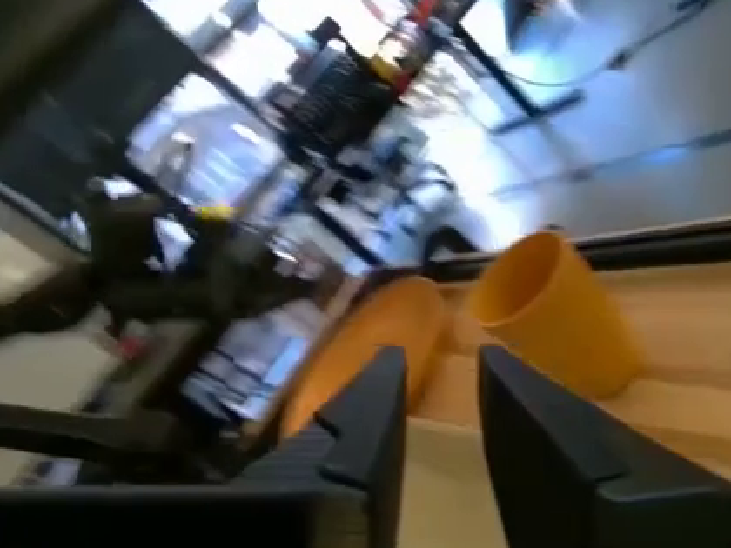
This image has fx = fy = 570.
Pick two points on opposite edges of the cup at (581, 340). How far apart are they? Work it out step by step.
True size: about 12.1 cm
Edge pixels: (497, 257), (628, 387)
Apparent size = sqrt((628 - 497)^2 + (387 - 257)^2) = 185 px
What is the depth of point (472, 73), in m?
3.609
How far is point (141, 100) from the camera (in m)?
3.429
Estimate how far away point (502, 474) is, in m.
0.089
